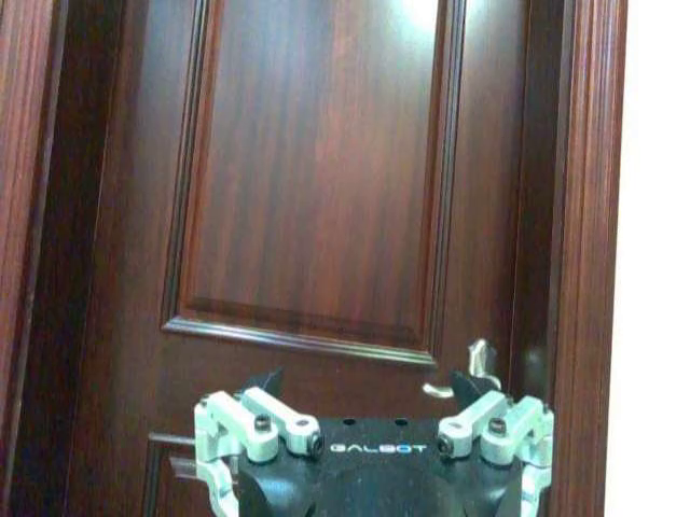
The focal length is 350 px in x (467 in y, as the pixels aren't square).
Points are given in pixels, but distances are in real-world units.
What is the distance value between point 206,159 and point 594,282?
0.57 meters

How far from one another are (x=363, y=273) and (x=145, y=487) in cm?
41.5

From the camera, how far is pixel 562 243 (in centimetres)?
47.0

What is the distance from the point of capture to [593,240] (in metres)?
0.46

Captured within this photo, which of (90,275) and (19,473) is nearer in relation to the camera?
(19,473)

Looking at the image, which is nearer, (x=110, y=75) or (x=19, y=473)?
(x=19, y=473)

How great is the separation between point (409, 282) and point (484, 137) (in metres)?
0.22

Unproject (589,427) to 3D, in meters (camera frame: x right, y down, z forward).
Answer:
(0.298, 0.158, 0.441)

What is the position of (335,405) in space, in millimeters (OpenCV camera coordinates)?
(-26, 169, 544)

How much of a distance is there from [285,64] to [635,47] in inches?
20.36

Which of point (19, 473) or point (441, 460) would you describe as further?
point (19, 473)

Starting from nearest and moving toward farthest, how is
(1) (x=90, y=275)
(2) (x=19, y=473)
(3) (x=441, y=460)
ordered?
(3) (x=441, y=460), (2) (x=19, y=473), (1) (x=90, y=275)

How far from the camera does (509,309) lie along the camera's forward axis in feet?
1.85

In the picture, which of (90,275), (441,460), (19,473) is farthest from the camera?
(90,275)

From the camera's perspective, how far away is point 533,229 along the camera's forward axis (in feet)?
1.74

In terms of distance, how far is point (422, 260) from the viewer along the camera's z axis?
562mm

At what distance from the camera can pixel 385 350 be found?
21.72 inches

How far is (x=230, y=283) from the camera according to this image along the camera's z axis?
1.796 ft

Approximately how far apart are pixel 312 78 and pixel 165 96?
23.5cm

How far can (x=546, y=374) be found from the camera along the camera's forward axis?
0.47 metres

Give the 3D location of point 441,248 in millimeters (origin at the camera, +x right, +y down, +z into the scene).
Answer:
(143, -15, 564)

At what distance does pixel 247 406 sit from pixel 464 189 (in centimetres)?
49.6

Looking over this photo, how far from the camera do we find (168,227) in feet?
1.79
